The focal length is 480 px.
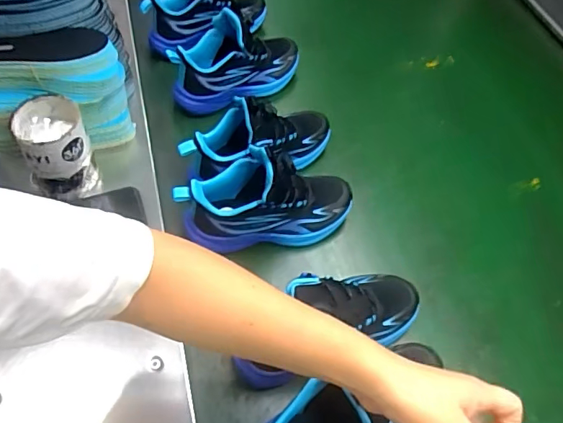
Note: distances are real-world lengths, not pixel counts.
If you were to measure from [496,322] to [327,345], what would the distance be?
38.0cm

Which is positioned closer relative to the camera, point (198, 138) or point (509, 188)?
point (198, 138)

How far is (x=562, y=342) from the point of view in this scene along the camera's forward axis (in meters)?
0.61

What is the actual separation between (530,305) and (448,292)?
0.335 ft

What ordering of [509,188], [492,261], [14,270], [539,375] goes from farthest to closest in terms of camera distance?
[509,188] > [492,261] > [539,375] > [14,270]

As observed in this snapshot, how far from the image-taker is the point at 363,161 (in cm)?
75.5

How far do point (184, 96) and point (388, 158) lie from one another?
0.33m

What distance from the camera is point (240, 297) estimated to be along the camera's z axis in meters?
0.32

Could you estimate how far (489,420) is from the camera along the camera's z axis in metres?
0.36

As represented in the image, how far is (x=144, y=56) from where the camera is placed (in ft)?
2.77

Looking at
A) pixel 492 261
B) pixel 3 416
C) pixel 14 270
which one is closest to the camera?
pixel 14 270

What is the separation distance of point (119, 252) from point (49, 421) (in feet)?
1.08

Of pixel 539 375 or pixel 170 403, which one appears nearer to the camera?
pixel 170 403

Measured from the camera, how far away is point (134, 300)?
12.70 inches

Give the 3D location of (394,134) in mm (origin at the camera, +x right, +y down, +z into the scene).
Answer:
(181, -125, 787)

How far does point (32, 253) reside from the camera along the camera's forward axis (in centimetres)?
25.9

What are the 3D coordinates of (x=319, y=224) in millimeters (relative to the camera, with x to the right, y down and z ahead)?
(50, 17, 646)

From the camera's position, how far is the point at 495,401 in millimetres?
351

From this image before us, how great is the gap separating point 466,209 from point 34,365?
0.60 metres

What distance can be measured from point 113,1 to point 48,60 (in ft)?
1.22

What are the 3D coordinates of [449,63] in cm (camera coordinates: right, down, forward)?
(31.0, -27.5, 90.5)

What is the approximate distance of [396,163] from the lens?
755mm

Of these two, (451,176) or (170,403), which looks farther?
(451,176)
